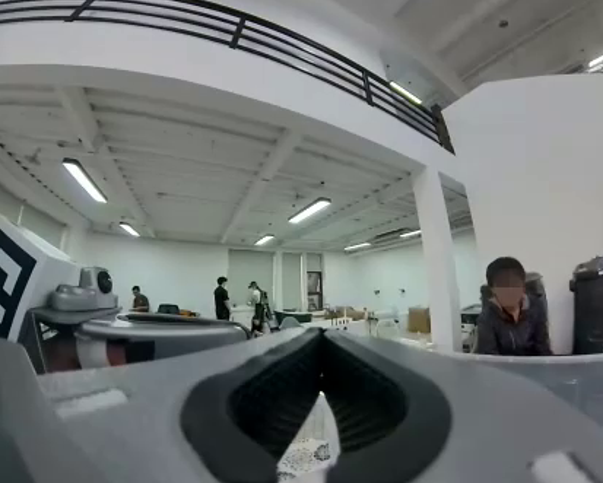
(1) Depth to the point at (202, 69), please.
Solution: 1.1m.
(2) Let me know the depth of the point at (197, 155).
Solution: 2.3m.
(3) How far away does the point at (301, 146) sit from the point where this was shot?
Solution: 2.2m.
(4) Compute the norm of the vector from the point at (197, 155) to the point at (301, 146).
Solution: 1.2m.
(5) Roughly how much farther back than the point at (479, 164) is the point at (199, 263)?
Solution: 3.4m.
(6) Is it more than 2m from the camera to the point at (177, 210)?
Solution: Yes.
(7) Does the point at (387, 267) lie beyond 10m of the camera?
Solution: No.
(8) The point at (202, 69) to the point at (199, 263), how far?
Solution: 5.3m.
